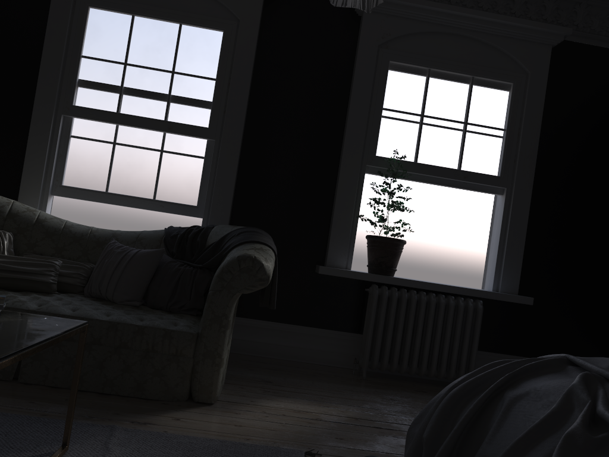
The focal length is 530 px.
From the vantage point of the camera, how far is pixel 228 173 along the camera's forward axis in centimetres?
477

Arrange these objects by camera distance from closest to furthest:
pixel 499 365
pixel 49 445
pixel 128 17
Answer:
pixel 49 445 < pixel 499 365 < pixel 128 17

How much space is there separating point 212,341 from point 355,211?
216 centimetres

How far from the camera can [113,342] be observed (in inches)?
125

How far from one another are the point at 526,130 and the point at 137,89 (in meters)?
3.64

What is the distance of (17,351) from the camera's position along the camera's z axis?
1.62 metres

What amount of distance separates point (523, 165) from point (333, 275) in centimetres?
208

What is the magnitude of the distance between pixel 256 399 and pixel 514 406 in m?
1.82

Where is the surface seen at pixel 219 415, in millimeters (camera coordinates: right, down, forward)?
(-493, 1019, 3044)

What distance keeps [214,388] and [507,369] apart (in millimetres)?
1708

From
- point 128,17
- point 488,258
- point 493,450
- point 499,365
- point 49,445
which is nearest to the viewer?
point 493,450

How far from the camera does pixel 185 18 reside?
479cm

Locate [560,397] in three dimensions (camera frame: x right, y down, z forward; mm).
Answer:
(982, 606, 2022)

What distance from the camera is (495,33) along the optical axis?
16.3 feet

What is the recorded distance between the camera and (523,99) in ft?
16.6

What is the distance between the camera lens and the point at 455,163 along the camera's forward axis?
197 inches

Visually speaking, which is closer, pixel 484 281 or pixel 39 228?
pixel 39 228

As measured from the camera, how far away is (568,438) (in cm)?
168

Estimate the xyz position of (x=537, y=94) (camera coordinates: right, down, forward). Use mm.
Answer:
(2215, -1370, 5016)

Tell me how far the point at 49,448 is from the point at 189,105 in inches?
131

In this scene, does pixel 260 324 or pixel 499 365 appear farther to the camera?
pixel 260 324

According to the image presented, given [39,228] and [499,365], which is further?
[39,228]

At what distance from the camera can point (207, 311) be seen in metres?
3.23
